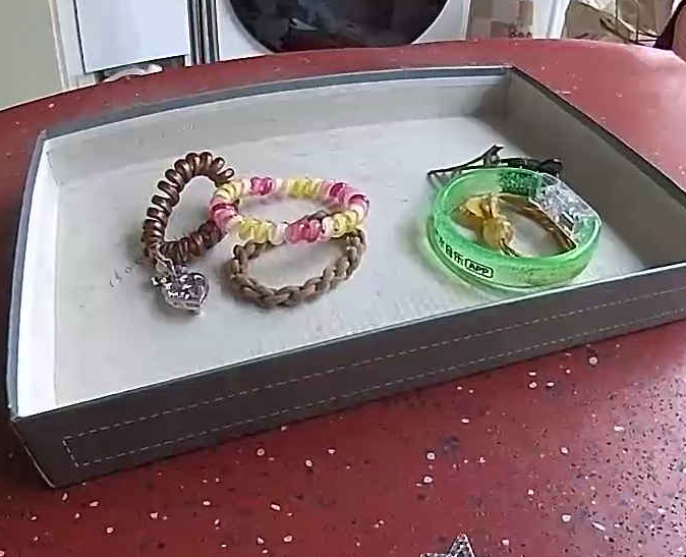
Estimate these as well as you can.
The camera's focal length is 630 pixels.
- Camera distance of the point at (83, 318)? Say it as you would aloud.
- twenty-four centimetres
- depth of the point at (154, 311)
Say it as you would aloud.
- twenty-four centimetres
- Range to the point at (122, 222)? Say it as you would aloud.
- thirty centimetres
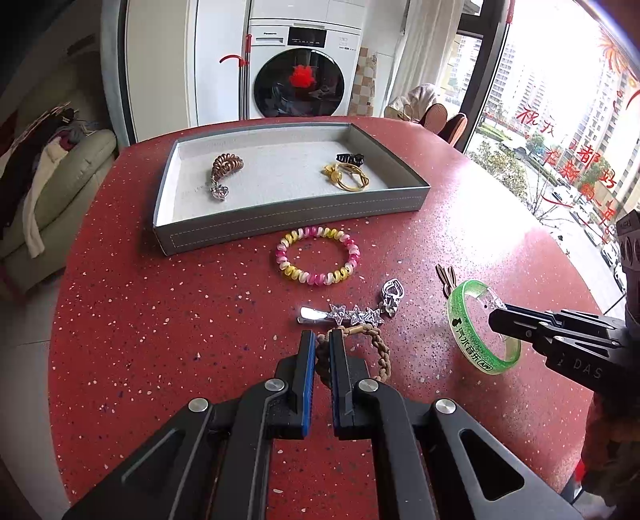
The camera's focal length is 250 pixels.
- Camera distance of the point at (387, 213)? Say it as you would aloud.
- twenty-seven centimetres
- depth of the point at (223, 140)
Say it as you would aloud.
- thirty-one centimetres
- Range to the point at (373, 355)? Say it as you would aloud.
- sixteen centimetres
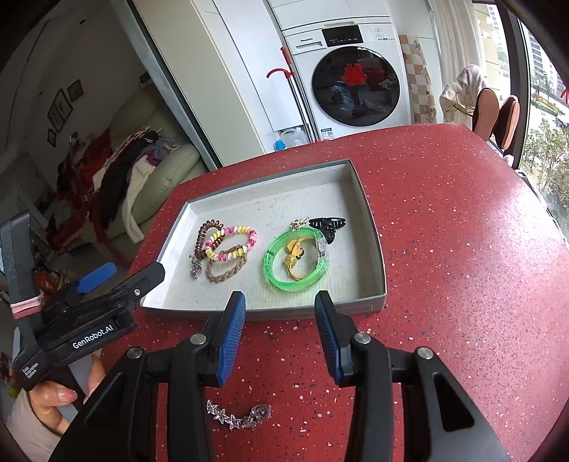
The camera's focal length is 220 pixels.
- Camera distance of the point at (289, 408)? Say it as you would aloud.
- fifteen centimetres
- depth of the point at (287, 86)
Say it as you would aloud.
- one hundred centimetres
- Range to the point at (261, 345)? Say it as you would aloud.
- twenty centimetres
